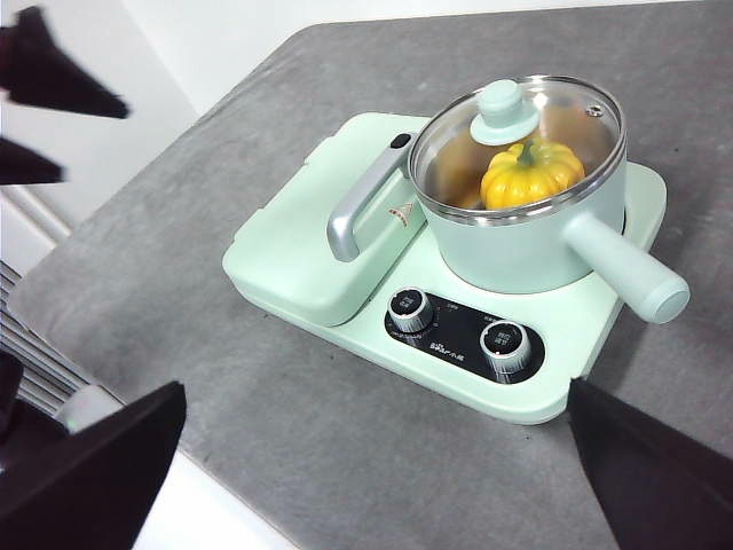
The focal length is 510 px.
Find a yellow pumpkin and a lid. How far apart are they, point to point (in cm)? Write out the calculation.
Yellow pumpkin: at (538, 169), depth ≈ 40.9 cm
Lid: at (568, 111), depth ≈ 39.4 cm
Gap across the image ≈ 4.4 cm
Depth gap = 40.9 - 39.4 = 1.5 cm
Total distance = √(gap across the image² + depth gap²) = √(4.4² + 1.5²) = 4.6 cm
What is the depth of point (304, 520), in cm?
40.3
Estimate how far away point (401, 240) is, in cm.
46.8
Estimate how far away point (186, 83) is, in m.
1.521
